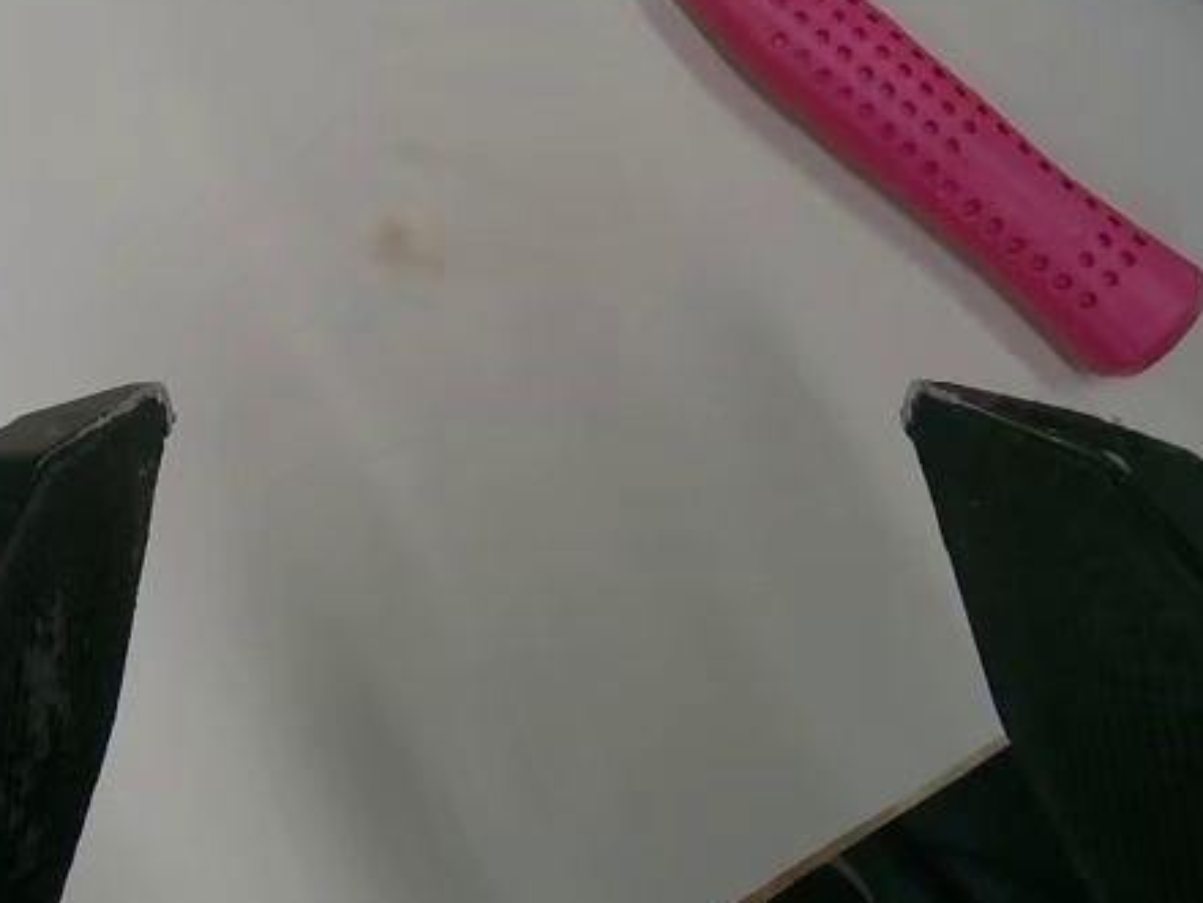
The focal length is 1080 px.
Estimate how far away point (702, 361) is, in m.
0.180
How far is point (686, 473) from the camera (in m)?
0.176
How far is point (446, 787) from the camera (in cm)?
16.9
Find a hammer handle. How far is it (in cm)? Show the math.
Pixel: (1108, 290)
Edges: (893, 196), (975, 94)
Size in pixels = √((975 − 893)² + (196 − 94)²) = 131 px
Real size ≈ 2.1 cm
Depth = focal length × real size / size in pixels = 1080 × 2.1 / 131 = 17.3 cm
